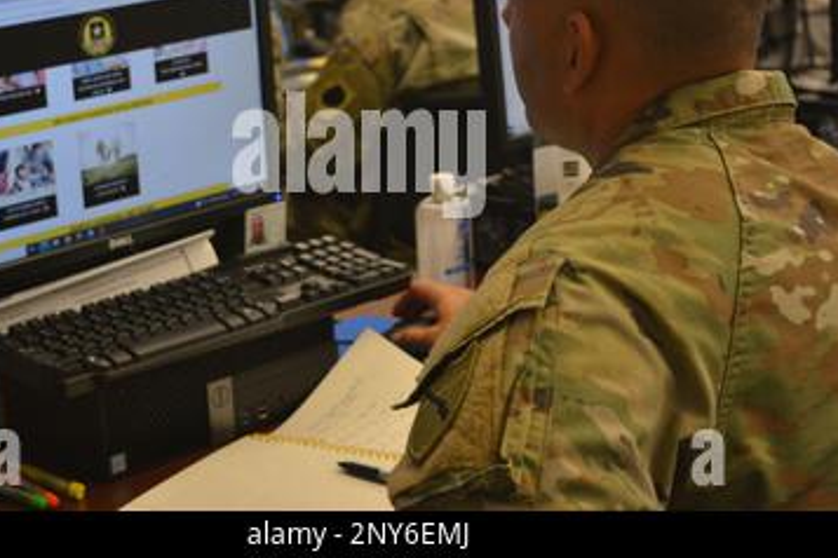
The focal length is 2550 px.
1. Determine the distance from the computer monitor located at 76,113 to the black keyboard located at 193,317.
A) 2.6 feet B) 1.3 feet C) 0.7 feet D) 4.9 feet
C
